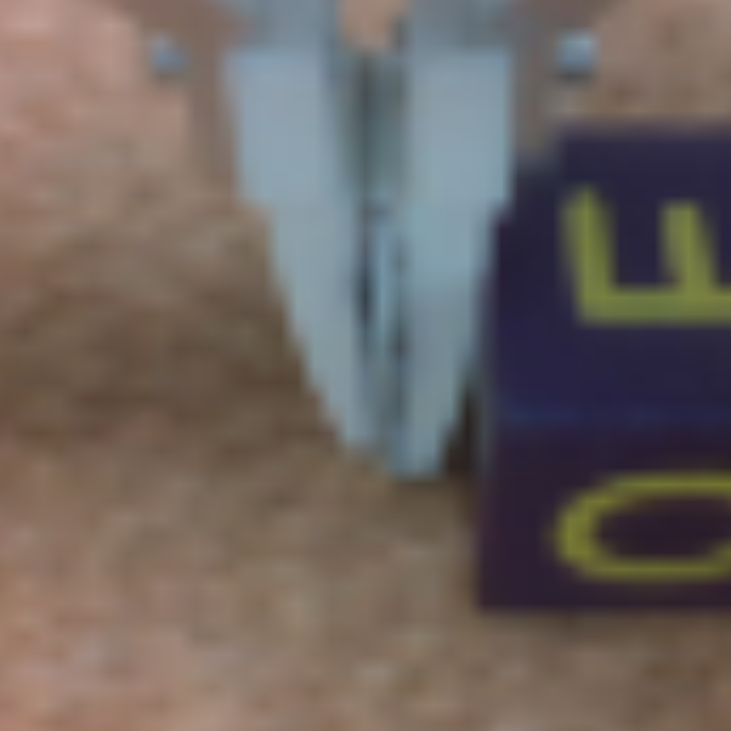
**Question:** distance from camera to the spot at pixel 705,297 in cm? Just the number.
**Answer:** 19.4

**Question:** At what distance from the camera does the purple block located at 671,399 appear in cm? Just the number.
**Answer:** 15.7

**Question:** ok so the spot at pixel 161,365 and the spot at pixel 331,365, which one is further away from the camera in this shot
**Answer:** spot at pixel 331,365

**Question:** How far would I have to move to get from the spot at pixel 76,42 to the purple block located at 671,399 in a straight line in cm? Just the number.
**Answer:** 9.8

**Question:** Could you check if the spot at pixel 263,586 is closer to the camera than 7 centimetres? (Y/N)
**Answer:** N

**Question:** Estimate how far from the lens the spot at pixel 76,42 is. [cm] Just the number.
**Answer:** 22.0

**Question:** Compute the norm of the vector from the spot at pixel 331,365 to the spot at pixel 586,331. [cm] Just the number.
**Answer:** 3.5

